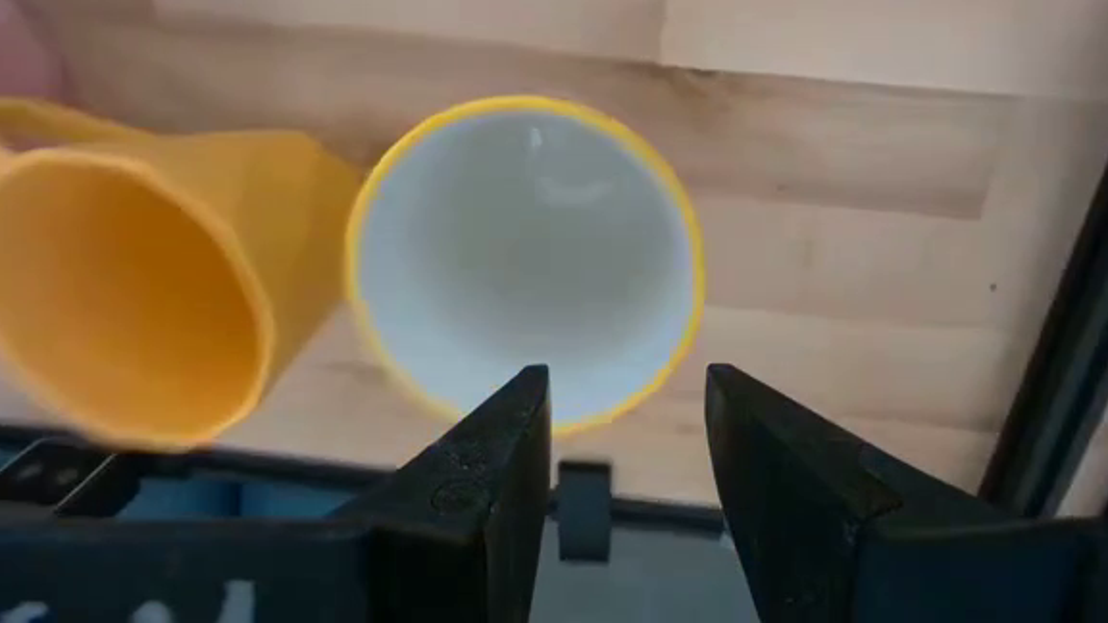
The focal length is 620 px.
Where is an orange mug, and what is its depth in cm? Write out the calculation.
Pixel: (122, 297)
Edge pixels: (126, 444), (164, 135)
Span in pixels = sqrt((164 - 126)^2 + (444 - 135)^2) = 311 px
Physical span ≈ 8.7 cm
Depth = focal length * physical span / span in pixels = 620 * 8.7 / 311 = 17.3 cm
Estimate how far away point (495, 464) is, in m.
0.069
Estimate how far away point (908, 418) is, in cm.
26.3
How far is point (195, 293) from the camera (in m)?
0.197
